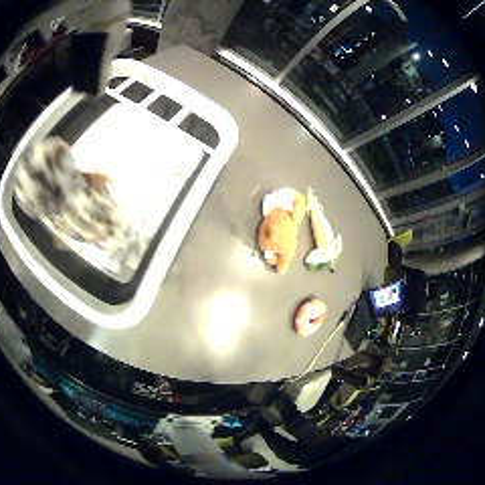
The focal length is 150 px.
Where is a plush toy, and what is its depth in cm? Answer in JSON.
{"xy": [285, 205], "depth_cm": 35.0}
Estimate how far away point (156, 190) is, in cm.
26.2
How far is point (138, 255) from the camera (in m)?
0.23
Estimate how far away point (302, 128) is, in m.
0.59
